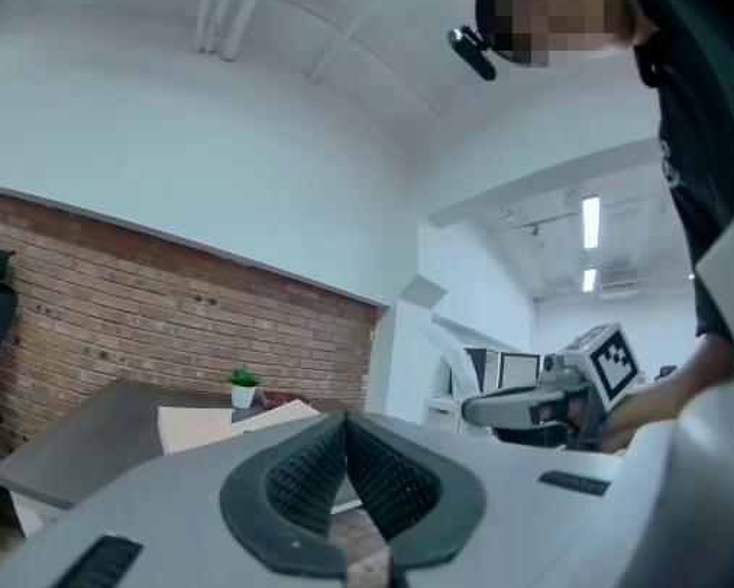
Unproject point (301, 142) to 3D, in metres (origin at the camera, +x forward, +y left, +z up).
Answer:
(1.238, 0.400, 0.992)

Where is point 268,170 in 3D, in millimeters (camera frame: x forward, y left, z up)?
(1067, 531, 702)

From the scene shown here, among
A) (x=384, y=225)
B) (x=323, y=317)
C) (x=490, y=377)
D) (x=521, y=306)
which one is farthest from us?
(x=521, y=306)

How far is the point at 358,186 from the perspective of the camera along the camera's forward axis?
59.07 inches

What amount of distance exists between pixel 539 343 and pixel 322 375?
5.925 meters

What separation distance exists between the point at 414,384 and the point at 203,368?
52.97 inches

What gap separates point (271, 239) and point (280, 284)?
0.264 meters

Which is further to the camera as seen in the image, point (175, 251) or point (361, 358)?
point (361, 358)

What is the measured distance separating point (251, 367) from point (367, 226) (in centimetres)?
114.8

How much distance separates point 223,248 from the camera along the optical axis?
34.41 inches

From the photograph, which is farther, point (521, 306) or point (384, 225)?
point (521, 306)

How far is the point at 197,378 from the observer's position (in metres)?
0.811

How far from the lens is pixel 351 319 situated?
4.802 ft

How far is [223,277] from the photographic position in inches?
38.37

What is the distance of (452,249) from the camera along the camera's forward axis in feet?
7.428

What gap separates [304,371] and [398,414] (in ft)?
2.365

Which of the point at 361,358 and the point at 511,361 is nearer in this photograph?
the point at 361,358

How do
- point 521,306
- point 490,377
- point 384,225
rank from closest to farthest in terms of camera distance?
point 384,225 → point 490,377 → point 521,306

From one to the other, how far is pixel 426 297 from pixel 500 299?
224.5cm

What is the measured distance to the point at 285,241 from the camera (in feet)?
3.568

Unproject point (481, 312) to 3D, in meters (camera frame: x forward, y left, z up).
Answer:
(2.553, -1.411, -0.206)

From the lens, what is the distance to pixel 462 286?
2289mm

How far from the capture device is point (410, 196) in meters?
1.837
